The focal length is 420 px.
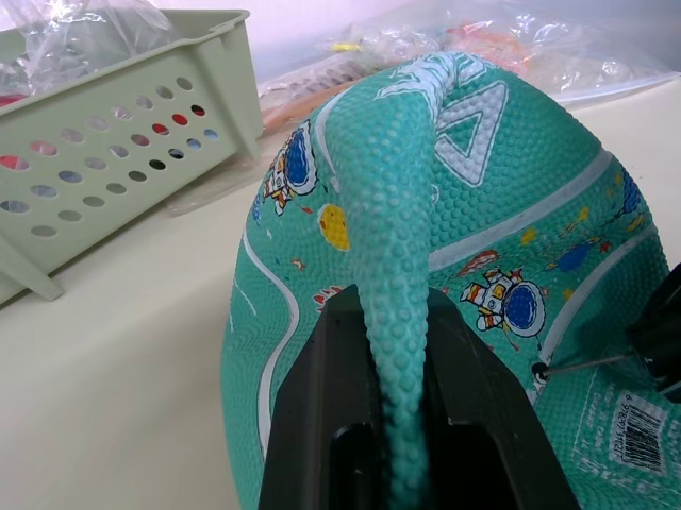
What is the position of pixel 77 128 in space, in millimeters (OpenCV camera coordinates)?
(-161, -80, 254)

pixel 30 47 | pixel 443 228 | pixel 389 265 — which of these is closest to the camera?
pixel 389 265

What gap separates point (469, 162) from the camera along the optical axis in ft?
0.334

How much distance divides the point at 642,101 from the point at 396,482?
0.535 m

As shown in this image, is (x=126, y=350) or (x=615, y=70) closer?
(x=126, y=350)

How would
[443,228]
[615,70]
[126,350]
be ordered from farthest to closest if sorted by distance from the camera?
[615,70], [126,350], [443,228]

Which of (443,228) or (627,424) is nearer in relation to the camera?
(443,228)

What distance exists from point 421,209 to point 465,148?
42mm

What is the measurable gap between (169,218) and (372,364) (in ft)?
1.010

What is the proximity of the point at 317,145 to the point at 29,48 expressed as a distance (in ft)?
1.038

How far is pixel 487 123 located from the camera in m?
0.101

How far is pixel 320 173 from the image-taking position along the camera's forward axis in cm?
10.3

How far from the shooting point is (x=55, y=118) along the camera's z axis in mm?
243

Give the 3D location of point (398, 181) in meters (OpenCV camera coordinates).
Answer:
(0.009, -0.012, 0.067)

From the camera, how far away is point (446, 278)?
0.112 meters

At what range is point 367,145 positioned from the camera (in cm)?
7.2

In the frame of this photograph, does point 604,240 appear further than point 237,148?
No

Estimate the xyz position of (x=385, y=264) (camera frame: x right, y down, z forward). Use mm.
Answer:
(7, 1, 64)

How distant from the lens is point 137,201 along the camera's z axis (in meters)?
0.302

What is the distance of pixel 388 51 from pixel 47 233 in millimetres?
443

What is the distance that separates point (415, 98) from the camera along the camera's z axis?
0.078m

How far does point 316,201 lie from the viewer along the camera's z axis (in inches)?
4.29

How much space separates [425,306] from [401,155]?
2.5cm
